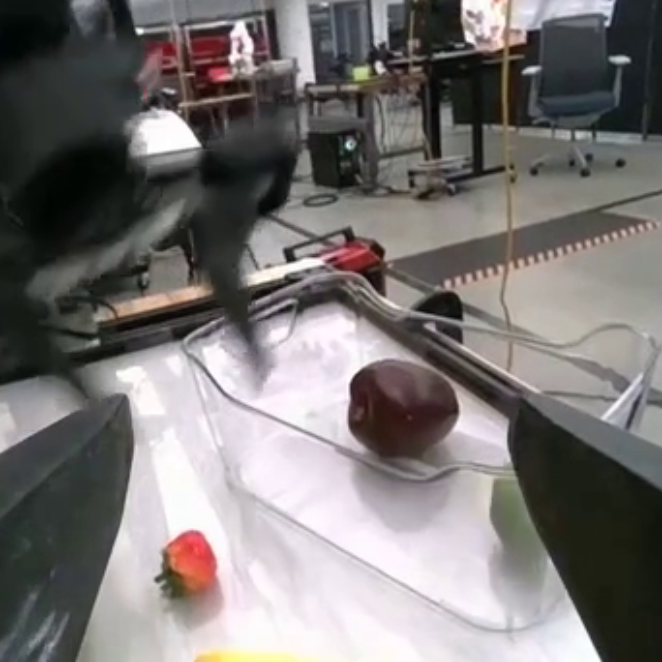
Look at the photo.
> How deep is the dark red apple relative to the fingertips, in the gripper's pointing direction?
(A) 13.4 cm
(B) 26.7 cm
(B)
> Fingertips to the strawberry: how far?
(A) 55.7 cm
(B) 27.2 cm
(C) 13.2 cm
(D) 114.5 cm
(B)
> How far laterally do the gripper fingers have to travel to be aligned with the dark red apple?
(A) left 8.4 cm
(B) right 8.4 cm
(B)
